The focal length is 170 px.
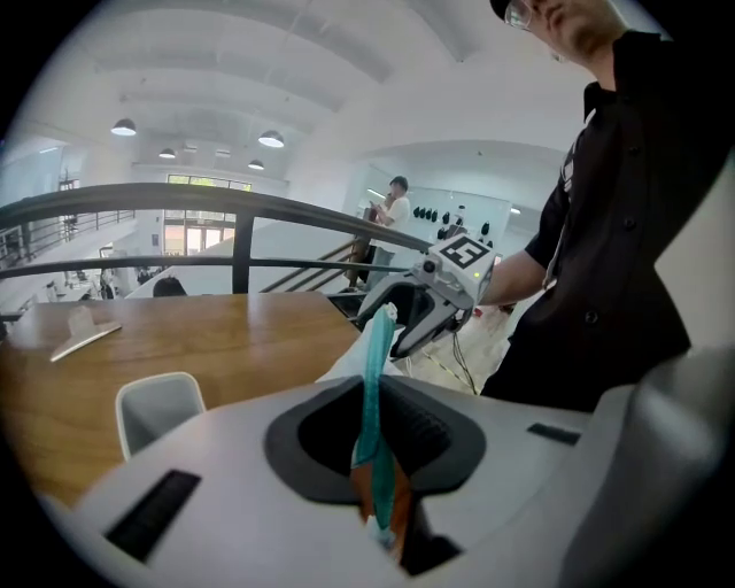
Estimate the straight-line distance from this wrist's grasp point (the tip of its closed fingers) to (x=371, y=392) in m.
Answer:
0.016

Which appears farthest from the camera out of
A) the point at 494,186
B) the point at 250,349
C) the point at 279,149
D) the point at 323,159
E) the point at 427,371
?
the point at 279,149

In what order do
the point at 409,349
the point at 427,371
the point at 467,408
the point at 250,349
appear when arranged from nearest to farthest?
the point at 467,408
the point at 409,349
the point at 250,349
the point at 427,371

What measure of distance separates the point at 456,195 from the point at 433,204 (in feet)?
1.807

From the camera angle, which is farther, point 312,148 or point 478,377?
point 312,148

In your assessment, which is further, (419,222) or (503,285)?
(419,222)

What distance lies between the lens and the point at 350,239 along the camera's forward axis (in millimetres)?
2557

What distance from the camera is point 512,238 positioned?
300.0cm

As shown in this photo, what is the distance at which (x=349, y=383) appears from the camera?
95 millimetres

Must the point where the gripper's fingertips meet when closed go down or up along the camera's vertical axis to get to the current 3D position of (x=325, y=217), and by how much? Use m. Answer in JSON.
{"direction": "up", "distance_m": 0.329}

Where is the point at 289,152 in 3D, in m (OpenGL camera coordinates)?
(-2.460, 4.370, -4.310)

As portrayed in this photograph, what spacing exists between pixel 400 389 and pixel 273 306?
0.448 m

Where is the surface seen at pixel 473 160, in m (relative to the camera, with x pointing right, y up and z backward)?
(1.938, 2.391, -2.422)

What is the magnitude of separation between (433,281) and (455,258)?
1.69 inches

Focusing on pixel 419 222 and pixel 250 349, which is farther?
pixel 419 222

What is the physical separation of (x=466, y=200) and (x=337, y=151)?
283.8 centimetres

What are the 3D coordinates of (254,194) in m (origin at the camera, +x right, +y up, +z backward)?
(-0.348, 0.294, -0.433)

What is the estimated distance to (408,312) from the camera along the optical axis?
249 mm

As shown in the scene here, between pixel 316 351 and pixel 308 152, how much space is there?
5602mm

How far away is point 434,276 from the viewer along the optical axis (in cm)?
22.4

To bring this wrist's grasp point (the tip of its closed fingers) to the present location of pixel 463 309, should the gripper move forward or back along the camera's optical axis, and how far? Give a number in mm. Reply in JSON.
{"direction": "forward", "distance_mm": 85}

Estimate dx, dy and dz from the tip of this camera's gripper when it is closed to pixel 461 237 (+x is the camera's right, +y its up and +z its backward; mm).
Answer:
(130, 132, -122)

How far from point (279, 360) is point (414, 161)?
14.145 ft

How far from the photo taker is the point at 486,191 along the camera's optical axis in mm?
2628

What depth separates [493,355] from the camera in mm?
2028

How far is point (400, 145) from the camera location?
1904mm

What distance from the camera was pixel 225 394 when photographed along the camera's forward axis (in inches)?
7.44
